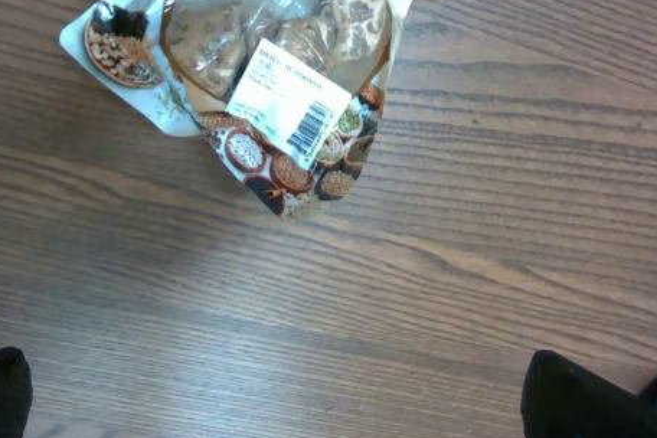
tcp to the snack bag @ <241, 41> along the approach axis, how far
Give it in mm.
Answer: ~137 millimeters
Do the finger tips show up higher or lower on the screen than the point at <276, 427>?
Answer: higher
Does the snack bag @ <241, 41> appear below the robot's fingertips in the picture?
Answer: no
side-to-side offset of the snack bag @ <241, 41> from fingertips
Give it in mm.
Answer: left by 12 millimeters
